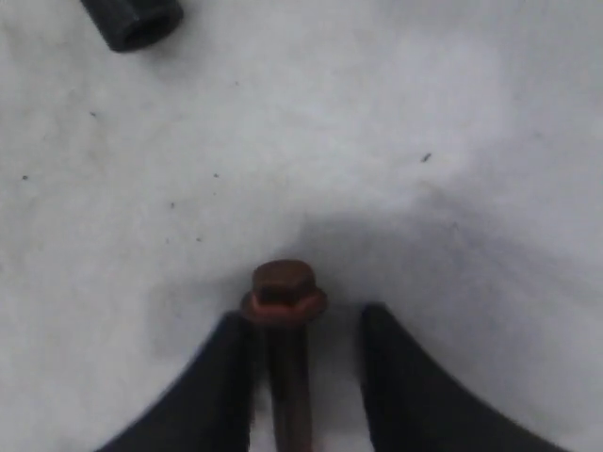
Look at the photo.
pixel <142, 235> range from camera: 11.1 cm
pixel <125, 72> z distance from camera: 10.4 cm
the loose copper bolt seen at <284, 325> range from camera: 9.8 cm
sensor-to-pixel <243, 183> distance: 10.8 cm
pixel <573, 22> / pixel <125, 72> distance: 9.8 cm
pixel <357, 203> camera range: 10.8 cm
